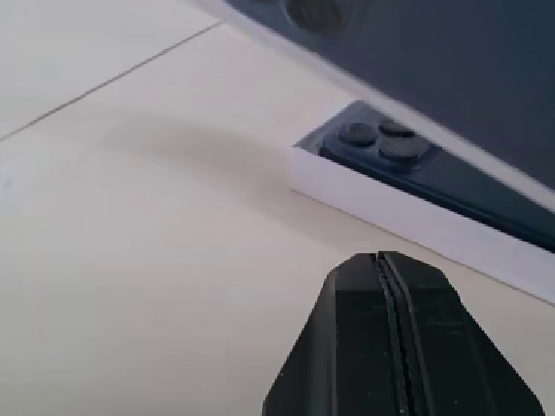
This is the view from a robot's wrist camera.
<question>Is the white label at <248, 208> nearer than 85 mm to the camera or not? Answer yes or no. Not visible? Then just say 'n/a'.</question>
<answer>n/a</answer>
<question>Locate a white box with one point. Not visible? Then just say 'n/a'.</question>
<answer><517, 262></answer>
